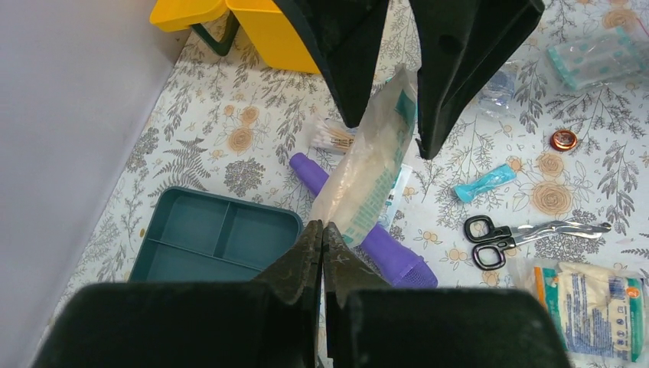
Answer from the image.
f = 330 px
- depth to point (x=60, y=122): 42.9 cm
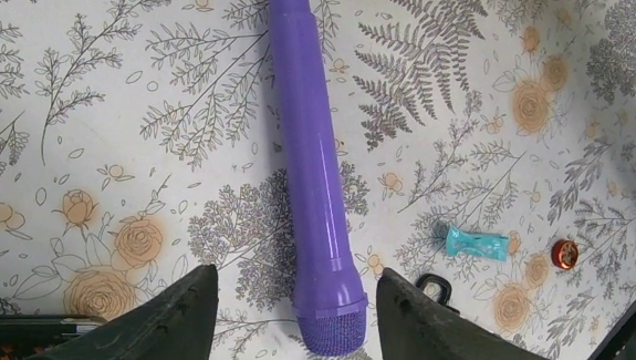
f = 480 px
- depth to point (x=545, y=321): 42.4 cm
